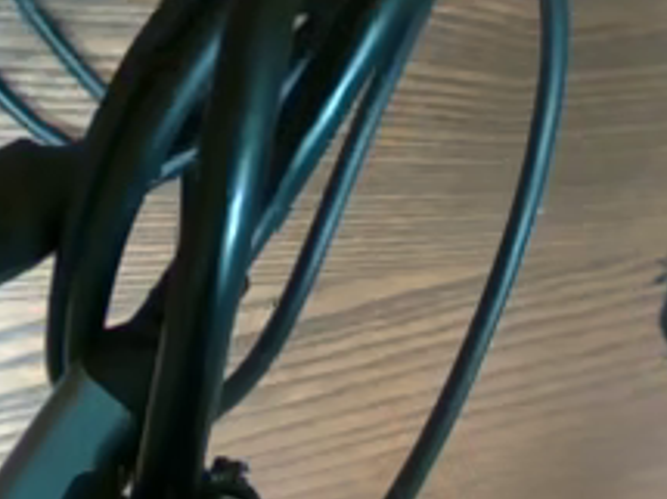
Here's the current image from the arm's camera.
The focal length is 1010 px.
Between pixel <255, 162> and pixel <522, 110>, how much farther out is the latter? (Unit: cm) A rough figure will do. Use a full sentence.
Along the depth axis, pixel <522, 110> lies beyond pixel <255, 162> by 26 cm.
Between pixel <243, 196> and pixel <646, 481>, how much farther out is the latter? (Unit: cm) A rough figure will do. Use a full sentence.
Along the depth axis, pixel <646, 481> lies beyond pixel <243, 196> by 43 cm.
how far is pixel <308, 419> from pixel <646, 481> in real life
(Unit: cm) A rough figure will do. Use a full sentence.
distance from pixel <646, 481> to pixel <308, 419> is roughly 21 cm
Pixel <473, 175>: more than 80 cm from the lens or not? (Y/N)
N
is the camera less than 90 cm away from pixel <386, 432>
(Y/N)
Y
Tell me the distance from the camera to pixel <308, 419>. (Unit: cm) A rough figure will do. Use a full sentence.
Pixel <308, 419> sits 36 cm from the camera.
